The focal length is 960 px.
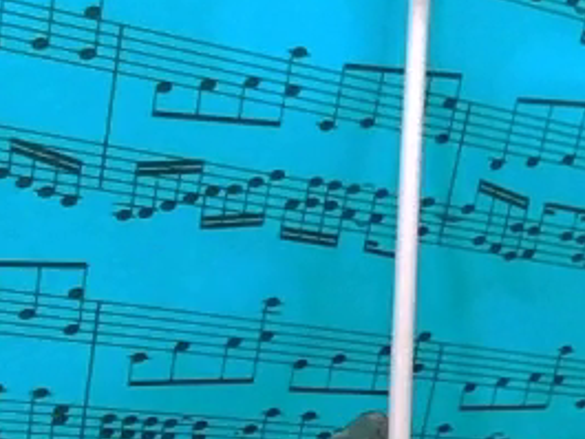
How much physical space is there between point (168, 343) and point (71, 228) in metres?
0.022

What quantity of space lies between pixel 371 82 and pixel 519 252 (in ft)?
0.123

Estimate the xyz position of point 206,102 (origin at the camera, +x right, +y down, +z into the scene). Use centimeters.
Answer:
(-1.1, -1.7, 14.8)

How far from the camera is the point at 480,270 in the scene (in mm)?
159

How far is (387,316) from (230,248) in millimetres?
27

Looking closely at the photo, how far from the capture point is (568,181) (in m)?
0.157

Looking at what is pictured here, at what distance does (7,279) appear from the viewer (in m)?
0.150

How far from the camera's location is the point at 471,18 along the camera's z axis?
0.495 ft

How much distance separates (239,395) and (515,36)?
7.3cm

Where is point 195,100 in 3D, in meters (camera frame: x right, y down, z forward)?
(-0.013, -0.017, 0.148)

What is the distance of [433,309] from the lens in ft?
0.523

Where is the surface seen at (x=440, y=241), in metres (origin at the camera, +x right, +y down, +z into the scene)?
(0.025, 0.004, 0.157)

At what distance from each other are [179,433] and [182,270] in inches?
1.06

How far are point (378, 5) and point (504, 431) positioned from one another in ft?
0.248

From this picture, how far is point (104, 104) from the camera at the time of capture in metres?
0.147

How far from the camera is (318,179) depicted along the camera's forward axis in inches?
6.00

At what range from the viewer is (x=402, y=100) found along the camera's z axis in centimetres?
14.3

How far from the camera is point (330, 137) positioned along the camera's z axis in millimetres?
151
